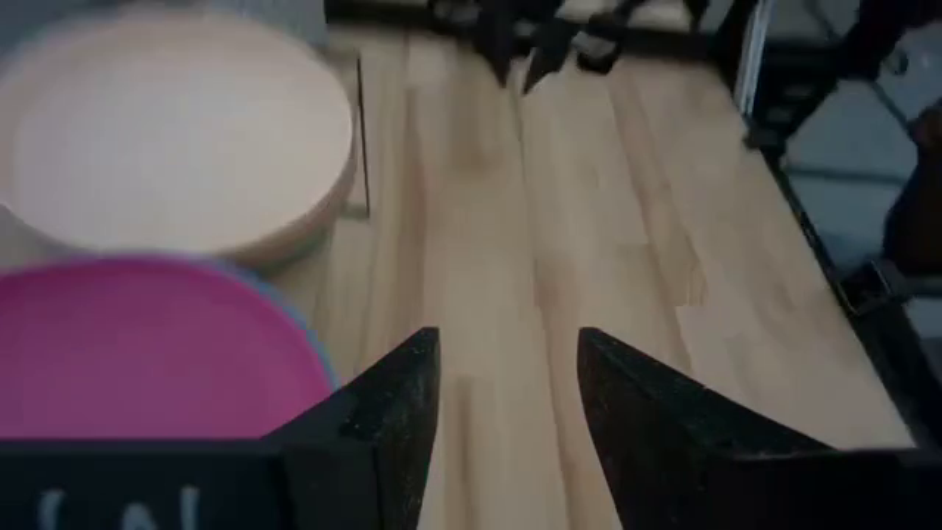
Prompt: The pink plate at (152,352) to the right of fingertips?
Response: No

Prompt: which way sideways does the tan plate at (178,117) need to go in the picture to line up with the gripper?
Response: right

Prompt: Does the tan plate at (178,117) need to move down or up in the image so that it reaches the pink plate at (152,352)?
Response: down

